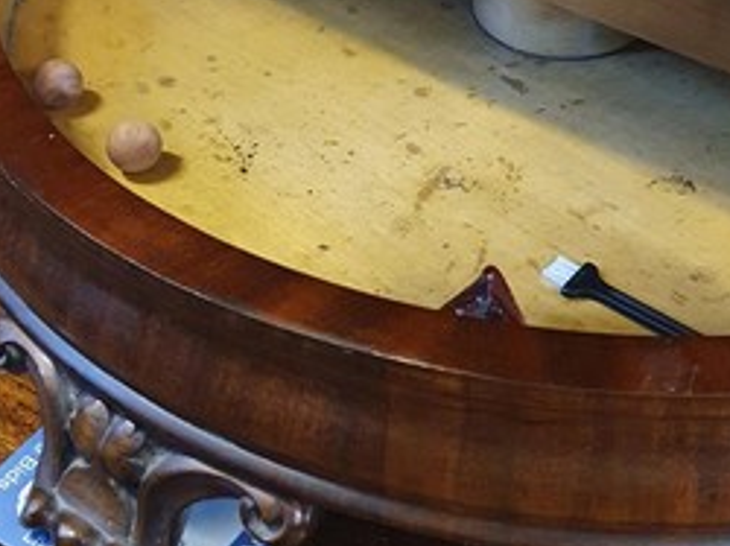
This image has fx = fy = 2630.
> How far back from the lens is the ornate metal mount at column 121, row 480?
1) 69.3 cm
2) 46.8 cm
1
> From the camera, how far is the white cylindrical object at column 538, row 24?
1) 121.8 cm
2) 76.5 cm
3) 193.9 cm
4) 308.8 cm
2
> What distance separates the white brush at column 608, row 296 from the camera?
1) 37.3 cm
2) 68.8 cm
2
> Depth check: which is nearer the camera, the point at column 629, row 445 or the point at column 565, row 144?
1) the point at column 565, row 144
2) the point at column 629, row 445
2
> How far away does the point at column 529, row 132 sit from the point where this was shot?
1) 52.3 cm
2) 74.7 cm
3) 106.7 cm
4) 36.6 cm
2
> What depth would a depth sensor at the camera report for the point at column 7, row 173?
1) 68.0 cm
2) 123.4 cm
1
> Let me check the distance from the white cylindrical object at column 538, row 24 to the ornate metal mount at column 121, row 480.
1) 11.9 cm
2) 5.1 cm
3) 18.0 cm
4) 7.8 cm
3
